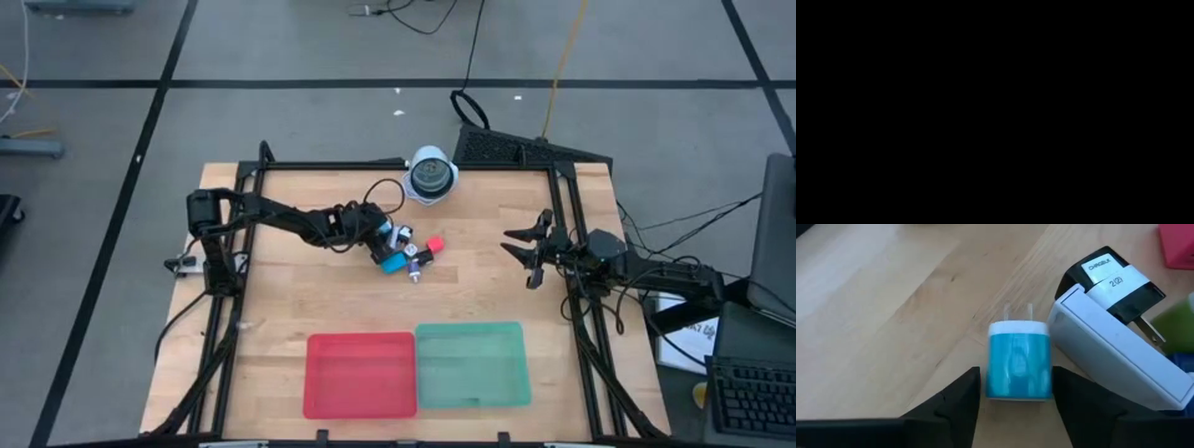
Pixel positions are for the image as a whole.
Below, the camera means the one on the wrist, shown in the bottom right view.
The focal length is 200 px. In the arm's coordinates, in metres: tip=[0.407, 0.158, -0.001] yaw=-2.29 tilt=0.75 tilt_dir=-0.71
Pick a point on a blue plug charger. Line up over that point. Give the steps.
Blue plug charger: pixel (1018, 364)
Spot straight below the gripper: (1015, 373)
Error right in the image ≈ -0.001 m
Error up in the image ≈ -0.002 m
Image right, in the arm's axes = (cos(yaw), sin(yaw)) = (cos(-2.29), sin(-2.29)) = (-0.659, -0.752)
Image up, in the arm's axes = (-sin(yaw), cos(yaw)) = (0.752, -0.659)
Move = error right × image right + error up × image up = -0.001 × (-0.659, -0.752) + (-0.002) × (0.752, -0.659) = (-0.001, 0.002) m
Goal = tip + move = (0.407, 0.158) + (-0.001, 0.002) = (0.406, 0.160) m
Length of the move = √((-0.001)² + 0.002²) = 0.002 m
Lined up before the move (within 0.02 m)? 0.002 < 0.02, so yes
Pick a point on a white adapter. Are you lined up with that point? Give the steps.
White adapter: pixel (1113, 355)
Spot straight below the gripper: (1015, 373)
Error right in the image ≈ 0.038 m
Error up in the image ≈ 0.000 m
Image right, in the arm's axes = (cos(yaw), sin(yaw)) = (cos(-2.29), sin(-2.29)) = (-0.659, -0.752)
Image up, in the arm's axes = (-sin(yaw), cos(yaw)) = (0.752, -0.659)
Move = error right × image right + error up × image up = 0.038 × (-0.659, -0.752) + 0.000 × (0.752, -0.659) = (-0.025, -0.029) m
Goal = tip + move = (0.407, 0.158) + (-0.025, -0.029) = (0.382, 0.129) m
Length of the move = √((-0.025)² + (-0.029)²) = 0.038 m
Lined up (within 0.02 m)? 0.038 ≥ 0.02, so no
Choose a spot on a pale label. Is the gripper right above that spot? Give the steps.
Pale label: pixel (1107, 274)
Spot straight below the gripper: (1015, 373)
Error right in the image ≈ 0.043 m
Error up in the image ≈ 0.040 m
Image right, in the arm's axes = (cos(yaw), sin(yaw)) = (cos(-2.29), sin(-2.29)) = (-0.659, -0.752)
Image up, in the arm's axes = (-sin(yaw), cos(yaw)) = (0.752, -0.659)
Move = error right × image right + error up × image up = 0.043 × (-0.659, -0.752) + 0.040 × (0.752, -0.659) = (0.002, -0.059) m
Goal = tip + move = (0.407, 0.158) + (0.002, -0.059) = (0.409, 0.099) m
Length of the move = √(0.002² + (-0.059)²) = 0.059 m
Lined up (within 0.02 m)? 0.059 ≥ 0.02, so no
